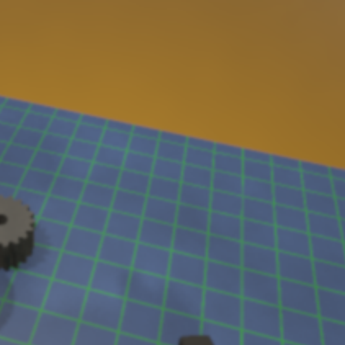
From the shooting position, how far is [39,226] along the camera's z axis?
0.715 ft

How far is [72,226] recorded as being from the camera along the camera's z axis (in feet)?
0.732

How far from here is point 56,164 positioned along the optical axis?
0.254 meters

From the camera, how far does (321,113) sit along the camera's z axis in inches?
78.58

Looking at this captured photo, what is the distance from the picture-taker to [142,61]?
6.691 ft
